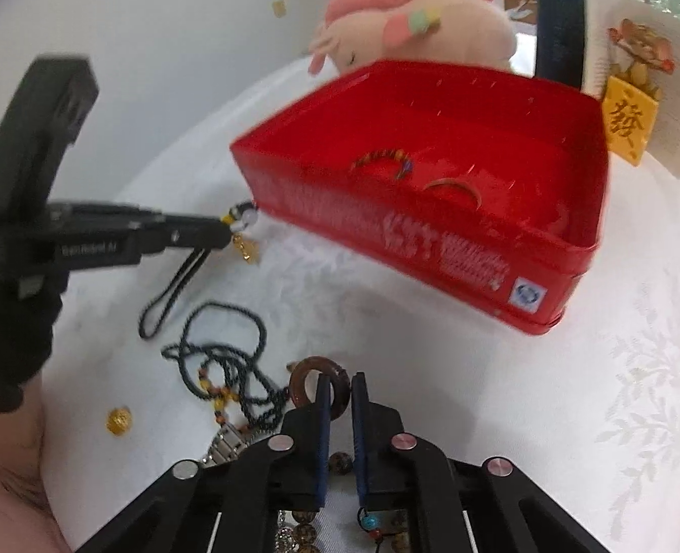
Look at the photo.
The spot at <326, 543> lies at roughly 104 mm from the camera.
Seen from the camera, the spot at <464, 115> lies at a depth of 294 mm.
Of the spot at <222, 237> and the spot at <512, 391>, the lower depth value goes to the spot at <512, 391>.
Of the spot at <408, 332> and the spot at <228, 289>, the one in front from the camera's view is the spot at <408, 332>.
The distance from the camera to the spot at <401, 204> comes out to 144 mm.
